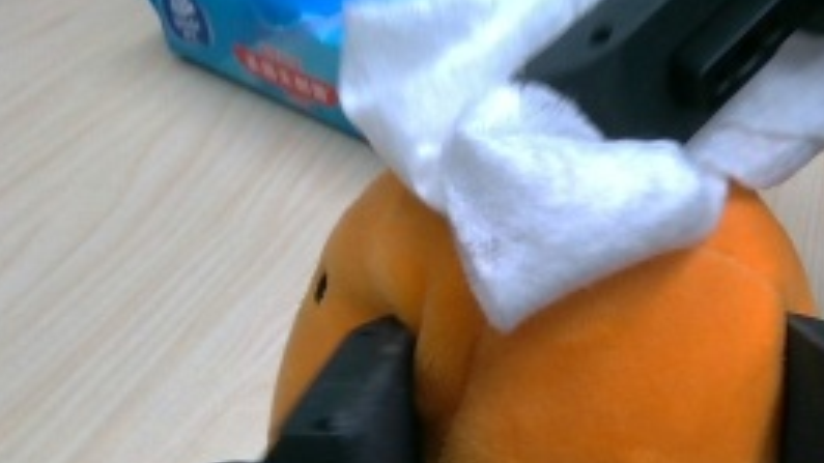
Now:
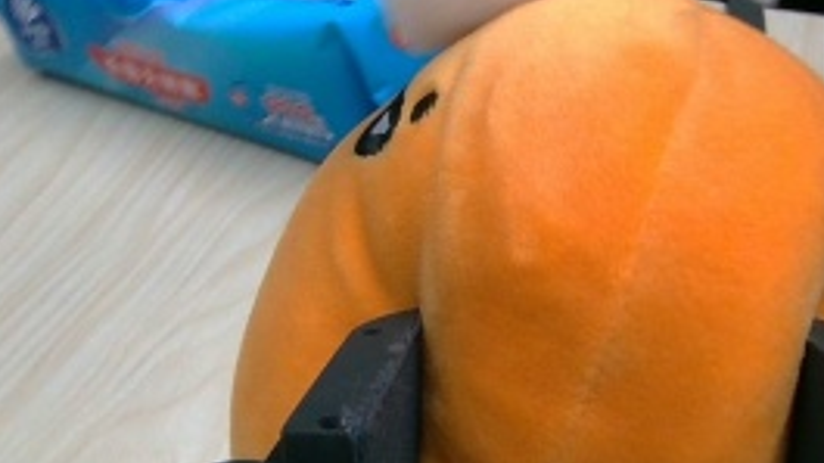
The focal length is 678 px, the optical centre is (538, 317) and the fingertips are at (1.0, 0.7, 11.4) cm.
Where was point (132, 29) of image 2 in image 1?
[278, 37]
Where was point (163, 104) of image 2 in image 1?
[292, 101]
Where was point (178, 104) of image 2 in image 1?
[307, 103]
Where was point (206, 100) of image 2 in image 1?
[333, 104]
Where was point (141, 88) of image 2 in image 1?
[275, 85]
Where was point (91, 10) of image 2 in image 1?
[243, 16]
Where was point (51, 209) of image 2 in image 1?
[193, 189]
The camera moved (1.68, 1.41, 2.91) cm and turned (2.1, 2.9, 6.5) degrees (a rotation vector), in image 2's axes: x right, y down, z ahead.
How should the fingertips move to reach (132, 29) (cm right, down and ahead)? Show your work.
Match in image 1: (278, 37)
Lens distortion: small
Corrected for the turn = (278, 37) rotated by (-2.1, -2.9, -6.5) degrees = (213, 93)
Shift in x = 213 - 132 = 81 px
Pixels from centre = 213 - 538 = -325 px
Depth = (focal length · move right - pixels from centre · move ahead) / shift = (678 · 1.68 - (-325) · 2.91) / 81 = (1139.04 - (-945.75)) / 81 = 2084.79 / 81 = 25.7 cm
Right of the camera ≈ -15.5 cm
Down from the camera ≈ -11.1 cm
From the fingertips = (right, down, depth) - fingertips = (-15.5, -11.1, 25.7) - (1.0, 0.7, 11.4) = (-16.5, -11.8, 14.3) cm
If I closed now, would that point be between the fingertips? no
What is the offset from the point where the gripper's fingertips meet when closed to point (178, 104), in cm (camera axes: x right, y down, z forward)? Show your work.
Match in image 1: (307, 103)
Lens distortion: small
Corrected for the turn = (307, 103) rotated by (-2.1, -2.9, -6.5) degrees = (249, 156)
Shift in x = 249 - 178 = 71 px
Pixels from centre = 249 - 538 = -289 px
Depth = (focal length · move right - pixels from centre · move ahead) / shift = (678 · 1.68 - (-289) · 2.91) / 71 = (1139.04 - (-840.99)) / 71 = 1980.03 / 71 = 27.9 cm
Right of the camera ≈ -14.9 cm
Down from the camera ≈ -8.9 cm
From the fingertips = (right, down, depth) - fingertips = (-14.9, -8.9, 27.9) - (1.0, 0.7, 11.4) = (-15.9, -9.6, 16.5) cm
If I closed now, would that point be between the fingertips? no
